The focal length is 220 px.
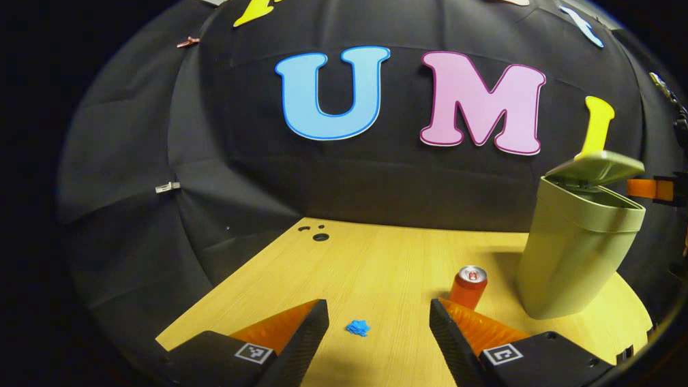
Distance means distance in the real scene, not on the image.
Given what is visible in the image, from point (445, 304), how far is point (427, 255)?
0.450 meters

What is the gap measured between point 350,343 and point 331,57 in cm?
75.0

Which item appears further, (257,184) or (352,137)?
(257,184)

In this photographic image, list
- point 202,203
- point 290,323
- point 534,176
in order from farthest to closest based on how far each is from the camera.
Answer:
point 202,203
point 534,176
point 290,323

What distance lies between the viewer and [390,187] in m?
0.625

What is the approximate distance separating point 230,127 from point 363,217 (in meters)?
0.584

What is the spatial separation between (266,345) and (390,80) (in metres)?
0.618

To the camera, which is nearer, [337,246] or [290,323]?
[290,323]

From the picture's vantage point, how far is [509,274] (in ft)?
1.302

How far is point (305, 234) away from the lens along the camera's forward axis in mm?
697

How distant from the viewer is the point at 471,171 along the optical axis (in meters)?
0.529

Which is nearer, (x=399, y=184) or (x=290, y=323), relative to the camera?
(x=290, y=323)

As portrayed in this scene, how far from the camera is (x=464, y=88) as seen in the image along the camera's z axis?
446mm

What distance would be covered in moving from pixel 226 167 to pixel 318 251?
18.49 inches

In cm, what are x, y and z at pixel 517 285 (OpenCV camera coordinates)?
(40.3, 24.8, 34.9)

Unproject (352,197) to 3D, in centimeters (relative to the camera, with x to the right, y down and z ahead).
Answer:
(2.7, 1.5, 67.6)

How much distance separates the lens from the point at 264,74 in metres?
0.562

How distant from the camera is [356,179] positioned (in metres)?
0.640

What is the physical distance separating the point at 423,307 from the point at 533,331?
249mm

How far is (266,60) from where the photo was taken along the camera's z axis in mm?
545

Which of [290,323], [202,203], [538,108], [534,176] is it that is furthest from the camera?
[202,203]

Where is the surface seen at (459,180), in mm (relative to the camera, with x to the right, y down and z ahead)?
(322, -47, 552)

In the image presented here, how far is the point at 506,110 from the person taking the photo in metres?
0.428
